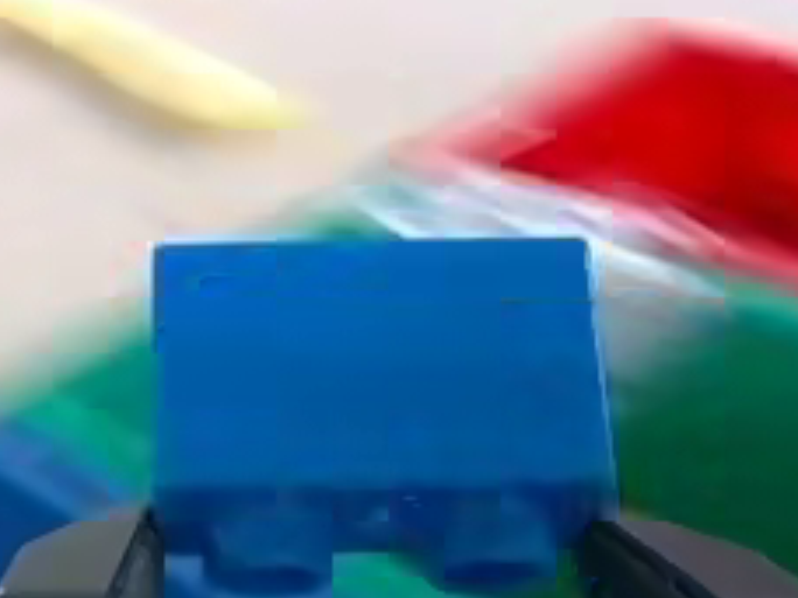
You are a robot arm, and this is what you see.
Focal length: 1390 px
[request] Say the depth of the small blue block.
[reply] 96 mm.
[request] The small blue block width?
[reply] 31 mm.
